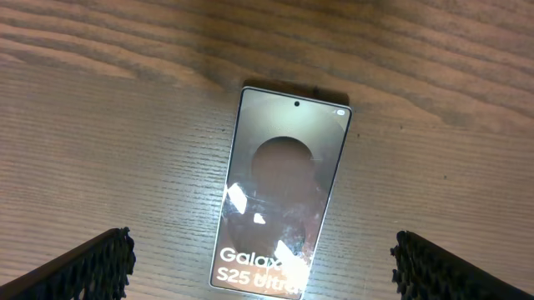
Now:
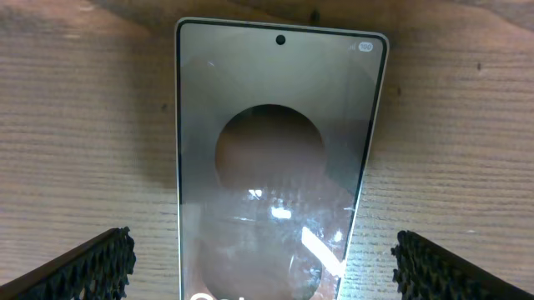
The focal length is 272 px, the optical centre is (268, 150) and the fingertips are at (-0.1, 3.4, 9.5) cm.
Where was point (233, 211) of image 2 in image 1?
[257, 196]
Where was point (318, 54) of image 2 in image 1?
[315, 113]
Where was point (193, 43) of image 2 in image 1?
[249, 100]
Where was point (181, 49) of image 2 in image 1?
[242, 102]
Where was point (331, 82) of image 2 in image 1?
[321, 128]
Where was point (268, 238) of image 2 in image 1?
[275, 214]
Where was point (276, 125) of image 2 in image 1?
[289, 148]
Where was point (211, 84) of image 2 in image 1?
[256, 122]
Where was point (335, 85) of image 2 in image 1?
[323, 130]
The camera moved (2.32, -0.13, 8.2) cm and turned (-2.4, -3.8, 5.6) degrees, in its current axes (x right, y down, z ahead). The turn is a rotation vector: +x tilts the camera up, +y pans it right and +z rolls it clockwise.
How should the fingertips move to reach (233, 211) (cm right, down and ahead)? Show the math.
Same point in image 1: (257, 196)
Lens distortion: small
Corrected for the turn = (257, 196) rotated by (2.4, 3.8, -5.6) degrees = (279, 184)
Disparity in x = 279 − 233 = 46 px
Pixels from centre = 279 − 268 = 11 px
Depth = (focal length × move right − pixels from centre × move ahead) ÷ disparity = (272 × 2.32 − 11 × 8.2) ÷ 46 = (631.04 − 90.2) ÷ 46 = 540.84 ÷ 46 = 11.8 cm
Right of the camera = (x − centre x) × depth ÷ focal length = (233 − 268) × 11.8 ÷ 272 = -1.5 cm
Down from the camera = (y − centre y) × depth ÷ focal length = (211 − 150) × 11.8 ÷ 272 = 2.6 cm
Offset = (right, down, depth) − fingertips = (-1.5, 2.6, 11.8) − (-0.1, 3.4, 9.5) = (-1.4, -0.8, 2.3) cm
Between the fingers? no
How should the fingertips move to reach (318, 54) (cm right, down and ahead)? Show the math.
Same point in image 1: (315, 113)
Lens distortion: small
Corrected for the turn = (315, 113) rotated by (2.4, 3.8, -5.6) degrees = (330, 95)
Disparity in y = 95 − 54 = 41 px
Pixels from centre = 95 − 150 = -55 px
Depth = (focal length × move down − pixels from centre × move ahead) ÷ disparity = (272 × (-0.13) − (-55) × 8.2) ÷ 41 = (-35.36 − (-451)) ÷ 41 = 415.64 ÷ 41 = 10.1 cm
Right of the camera = (x − centre x) × depth ÷ focal length = (318 − 268) × 10.1 ÷ 272 = 1.9 cm
Down from the camera = (y − centre y) × depth ÷ focal length = (54 − 150) × 10.1 ÷ 272 = -3.6 cm
Offset = (right, down, depth) − fingertips = (1.9, -3.6, 10.1) − (-0.1, 3.4, 9.5) = (2.0, -7.0, 0.6) cm
Between the fingers? no
